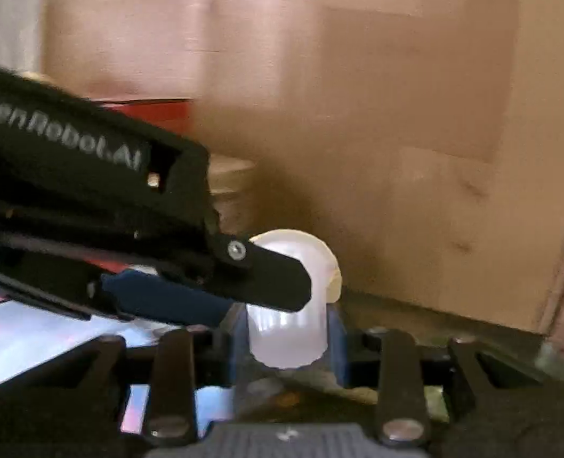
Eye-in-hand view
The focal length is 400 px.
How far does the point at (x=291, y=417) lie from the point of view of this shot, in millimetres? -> Its depth is about 165 millimetres.
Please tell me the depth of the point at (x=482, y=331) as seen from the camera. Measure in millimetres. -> I'd say 240 millimetres.
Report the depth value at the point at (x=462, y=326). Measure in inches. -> Maybe 10 inches.
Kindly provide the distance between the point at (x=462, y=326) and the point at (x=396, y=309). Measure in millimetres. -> About 48 millimetres.
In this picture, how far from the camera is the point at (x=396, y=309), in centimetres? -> Close to 26 centimetres.
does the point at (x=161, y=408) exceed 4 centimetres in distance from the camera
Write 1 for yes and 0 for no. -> 1
